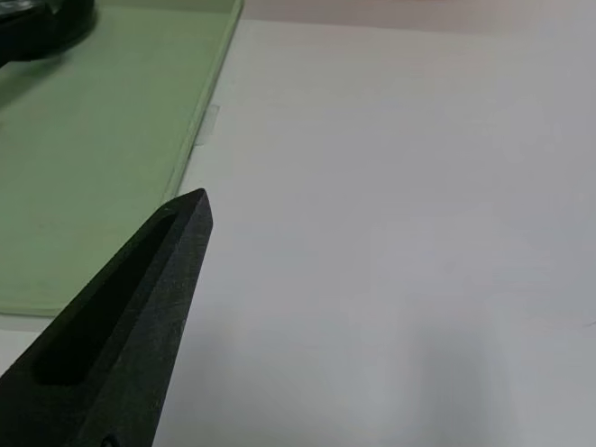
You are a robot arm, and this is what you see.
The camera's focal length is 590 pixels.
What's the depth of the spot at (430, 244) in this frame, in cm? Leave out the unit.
26.8

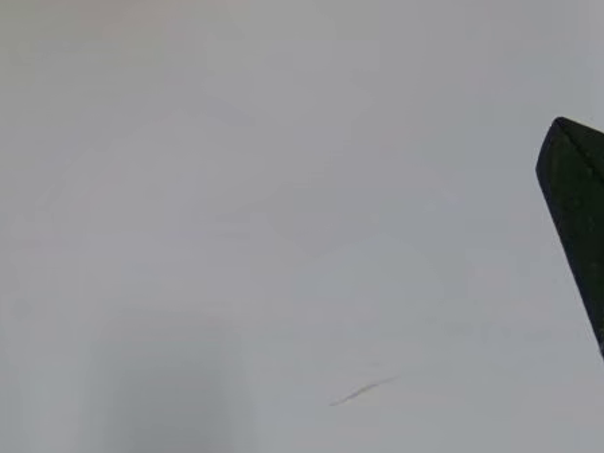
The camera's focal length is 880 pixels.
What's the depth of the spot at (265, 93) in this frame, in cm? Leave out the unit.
35.3

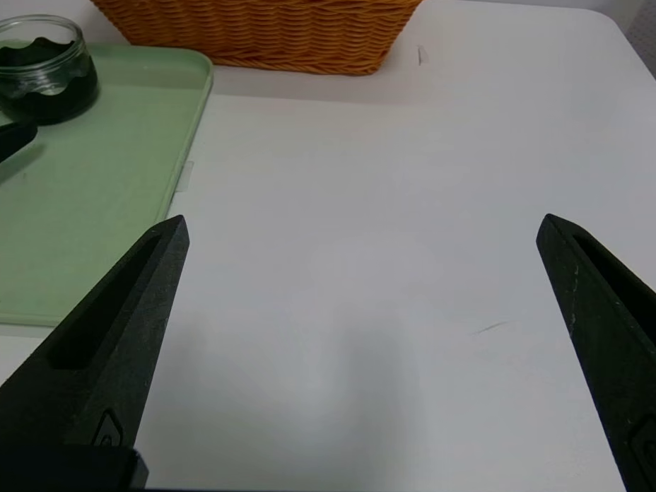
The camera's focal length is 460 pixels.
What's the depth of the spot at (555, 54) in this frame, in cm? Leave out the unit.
45.6

